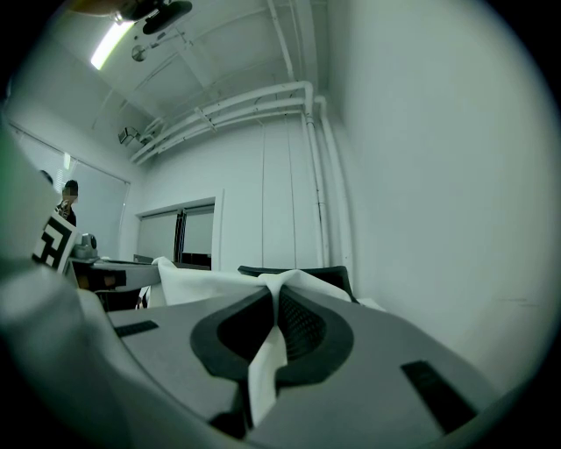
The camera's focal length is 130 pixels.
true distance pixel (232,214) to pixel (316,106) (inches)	64
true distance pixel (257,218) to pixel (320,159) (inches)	35
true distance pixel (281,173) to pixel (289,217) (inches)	19
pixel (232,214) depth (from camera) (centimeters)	134
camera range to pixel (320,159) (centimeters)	127
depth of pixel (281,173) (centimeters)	133
